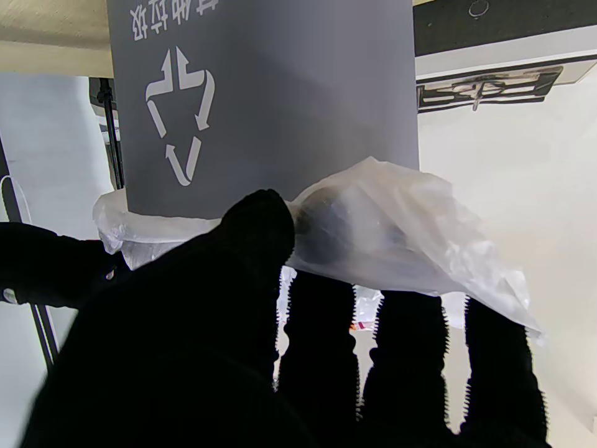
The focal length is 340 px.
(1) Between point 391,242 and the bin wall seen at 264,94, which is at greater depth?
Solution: the bin wall seen at 264,94
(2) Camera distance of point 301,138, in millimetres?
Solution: 166 mm
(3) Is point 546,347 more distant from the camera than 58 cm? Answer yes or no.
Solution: no
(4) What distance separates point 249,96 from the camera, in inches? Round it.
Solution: 7 in
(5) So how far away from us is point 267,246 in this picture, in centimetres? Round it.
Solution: 9 cm
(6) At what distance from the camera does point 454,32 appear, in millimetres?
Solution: 382 mm
